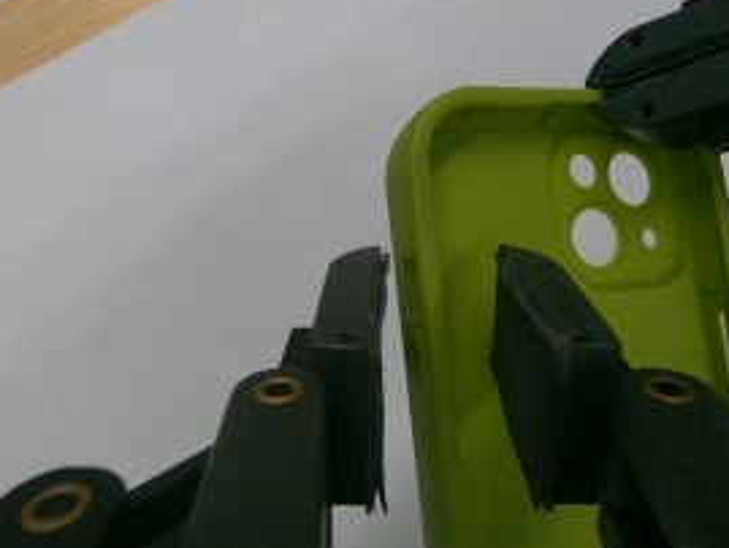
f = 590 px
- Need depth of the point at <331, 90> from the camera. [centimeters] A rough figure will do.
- Around 31 centimeters.
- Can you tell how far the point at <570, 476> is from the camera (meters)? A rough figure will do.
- Around 0.07 meters.
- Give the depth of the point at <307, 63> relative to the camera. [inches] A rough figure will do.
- Around 13 inches.
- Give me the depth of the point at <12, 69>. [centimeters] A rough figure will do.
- Around 34 centimeters.
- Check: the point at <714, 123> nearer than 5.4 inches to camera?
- Yes.
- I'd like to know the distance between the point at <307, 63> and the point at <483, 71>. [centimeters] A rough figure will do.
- Around 10 centimeters.
